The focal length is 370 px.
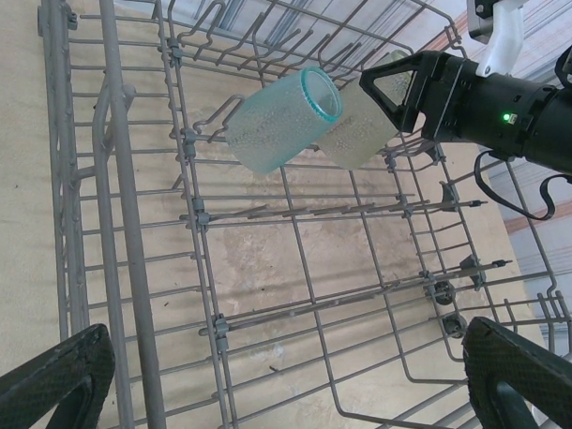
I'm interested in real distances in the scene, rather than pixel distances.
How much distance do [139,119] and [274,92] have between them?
154 mm

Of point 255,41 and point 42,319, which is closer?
point 42,319

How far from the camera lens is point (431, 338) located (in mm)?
508

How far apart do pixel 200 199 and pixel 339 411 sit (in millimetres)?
258

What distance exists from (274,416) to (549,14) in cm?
72.4

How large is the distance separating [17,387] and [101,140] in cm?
10.7

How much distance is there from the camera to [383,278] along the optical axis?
49.9cm

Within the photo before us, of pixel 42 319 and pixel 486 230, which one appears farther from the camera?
pixel 486 230

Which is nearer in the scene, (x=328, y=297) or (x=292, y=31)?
(x=328, y=297)

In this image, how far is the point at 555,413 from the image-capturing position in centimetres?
6.5

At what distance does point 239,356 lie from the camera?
0.35 m

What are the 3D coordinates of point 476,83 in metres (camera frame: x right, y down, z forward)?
(0.152, -0.104, 0.290)

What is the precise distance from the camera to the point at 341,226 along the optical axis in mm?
490

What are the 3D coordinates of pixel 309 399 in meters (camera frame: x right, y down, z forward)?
(0.025, 0.192, 0.379)

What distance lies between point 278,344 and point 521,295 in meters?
0.54

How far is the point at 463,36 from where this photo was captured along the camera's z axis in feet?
2.01

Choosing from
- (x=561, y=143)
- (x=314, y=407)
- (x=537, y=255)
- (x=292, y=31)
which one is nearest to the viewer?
(x=561, y=143)

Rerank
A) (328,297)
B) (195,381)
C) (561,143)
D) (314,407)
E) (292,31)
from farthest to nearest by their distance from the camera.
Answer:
(292,31) → (328,297) → (314,407) → (195,381) → (561,143)

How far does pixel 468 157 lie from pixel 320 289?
510 millimetres

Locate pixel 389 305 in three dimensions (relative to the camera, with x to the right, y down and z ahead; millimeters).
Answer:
(133, 117, 469)

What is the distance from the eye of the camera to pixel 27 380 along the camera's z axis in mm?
66

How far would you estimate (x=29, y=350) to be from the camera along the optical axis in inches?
10.59

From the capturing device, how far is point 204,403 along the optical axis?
1.052 ft
